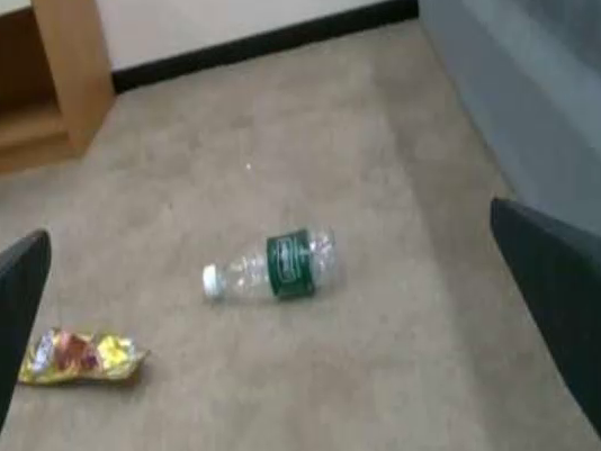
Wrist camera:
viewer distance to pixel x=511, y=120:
69.0 centimeters
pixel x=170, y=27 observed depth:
141.6 centimeters
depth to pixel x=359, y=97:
115.2 centimeters
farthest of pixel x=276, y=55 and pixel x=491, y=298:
Pixel x=276, y=55
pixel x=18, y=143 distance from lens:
118.6 centimeters
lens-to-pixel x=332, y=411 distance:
59.7 centimeters
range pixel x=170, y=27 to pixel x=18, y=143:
45.3 centimeters
